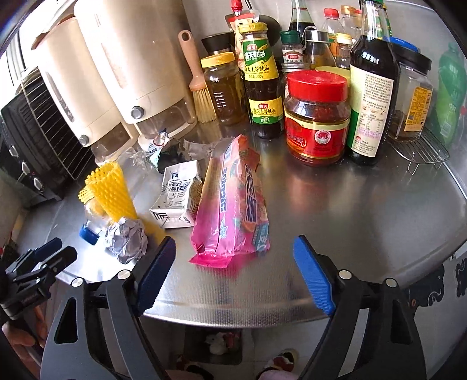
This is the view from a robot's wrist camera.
Query: the pink wrapper how wide
Reply in plain English.
Result: The width across the pink wrapper works out to 7.4 cm.
Query: I'd like the distance from the camera to the brush. Reply in plain English.
Result: The estimated depth of the brush from the camera is 30.4 cm.
Query: Compute the norm of the vector from the paper ball at [125, 239] to the brush at [198, 81]. Reply in plain English.
Result: Going straight from the paper ball to the brush covers 30.7 cm.
